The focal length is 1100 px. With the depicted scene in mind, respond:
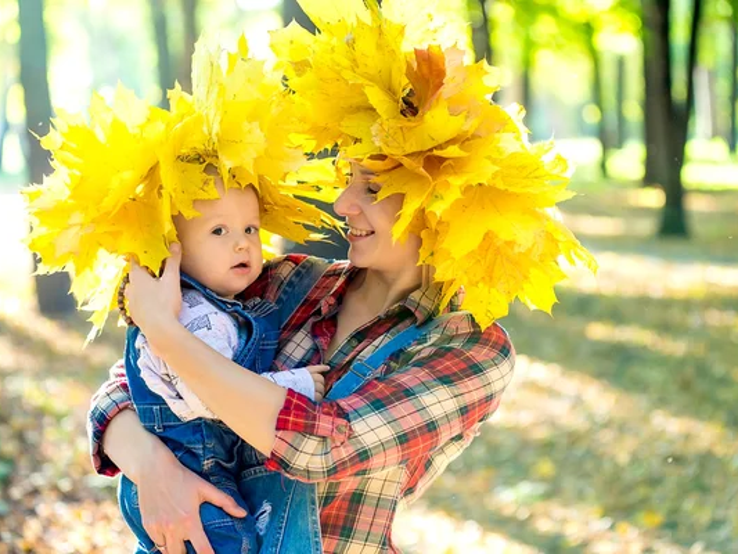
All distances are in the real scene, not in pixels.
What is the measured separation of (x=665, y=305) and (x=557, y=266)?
31.0ft

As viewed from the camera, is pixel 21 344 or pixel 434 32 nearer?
pixel 434 32

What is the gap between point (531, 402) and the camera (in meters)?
8.70

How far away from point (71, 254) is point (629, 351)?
25.8ft

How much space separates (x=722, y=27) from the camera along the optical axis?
38493 millimetres

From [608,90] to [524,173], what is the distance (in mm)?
50822

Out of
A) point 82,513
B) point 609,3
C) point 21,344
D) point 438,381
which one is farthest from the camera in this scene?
point 609,3

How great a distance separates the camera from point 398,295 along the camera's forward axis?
2911 millimetres

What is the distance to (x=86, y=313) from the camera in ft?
37.4

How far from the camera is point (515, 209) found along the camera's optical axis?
102 inches

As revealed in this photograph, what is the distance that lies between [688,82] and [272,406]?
53.4 feet

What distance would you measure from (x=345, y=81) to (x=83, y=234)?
0.75 meters

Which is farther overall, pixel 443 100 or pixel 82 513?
pixel 82 513

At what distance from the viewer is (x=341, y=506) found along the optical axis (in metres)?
2.68

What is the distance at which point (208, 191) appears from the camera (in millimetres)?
2691

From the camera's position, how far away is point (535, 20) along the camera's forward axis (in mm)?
20600

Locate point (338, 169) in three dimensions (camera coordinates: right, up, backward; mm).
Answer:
(-87, 306, -3142)

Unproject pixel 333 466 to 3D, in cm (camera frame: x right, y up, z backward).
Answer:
(-8, -41, -240)

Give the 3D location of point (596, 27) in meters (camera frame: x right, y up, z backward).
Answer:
(4.95, 5.45, -24.03)

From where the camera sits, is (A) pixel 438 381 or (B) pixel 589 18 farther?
(B) pixel 589 18

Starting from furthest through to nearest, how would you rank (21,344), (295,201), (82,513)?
(21,344)
(82,513)
(295,201)

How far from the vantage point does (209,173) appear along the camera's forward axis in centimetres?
277

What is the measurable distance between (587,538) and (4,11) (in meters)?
14.1
